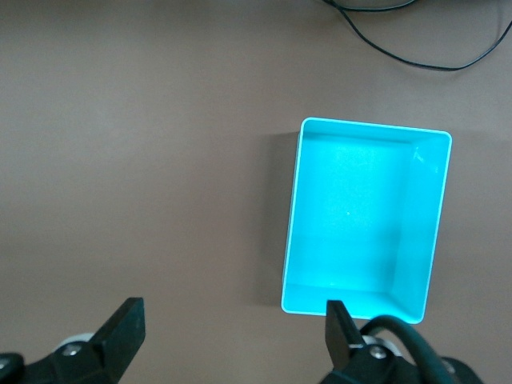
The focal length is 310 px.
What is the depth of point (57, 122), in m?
0.579
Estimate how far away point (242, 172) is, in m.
0.588
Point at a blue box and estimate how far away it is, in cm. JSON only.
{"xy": [370, 180], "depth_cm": 58.9}
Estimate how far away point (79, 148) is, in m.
0.584
